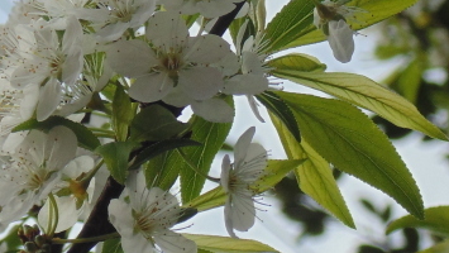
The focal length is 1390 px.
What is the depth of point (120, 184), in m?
0.297
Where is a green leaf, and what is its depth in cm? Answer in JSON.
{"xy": [371, 100], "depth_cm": 33.7}
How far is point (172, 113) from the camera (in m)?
0.294
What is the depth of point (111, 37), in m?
0.285
